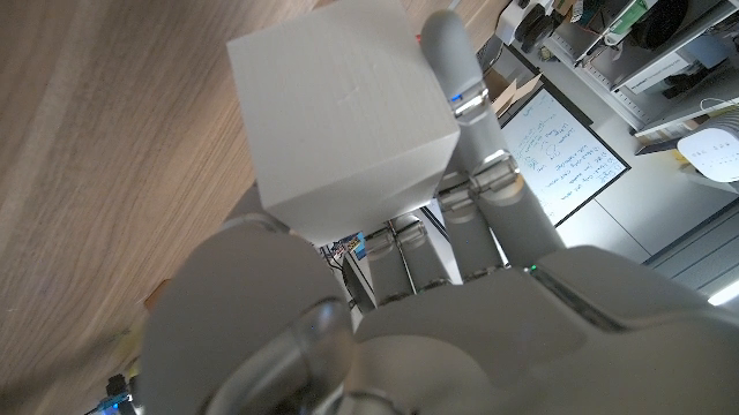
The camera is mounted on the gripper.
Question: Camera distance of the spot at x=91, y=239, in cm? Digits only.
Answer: 25

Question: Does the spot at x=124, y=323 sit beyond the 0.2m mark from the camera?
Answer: Yes

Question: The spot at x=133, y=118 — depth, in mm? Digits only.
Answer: 197

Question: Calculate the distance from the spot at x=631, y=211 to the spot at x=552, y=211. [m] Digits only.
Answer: 0.67

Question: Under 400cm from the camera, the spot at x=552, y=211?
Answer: Yes

